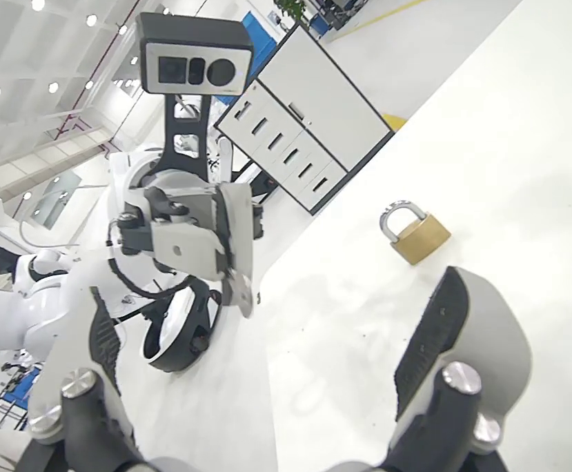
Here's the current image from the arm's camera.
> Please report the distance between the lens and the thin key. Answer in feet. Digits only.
Can't see any thin key.
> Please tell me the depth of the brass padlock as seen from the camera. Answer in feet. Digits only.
1.0
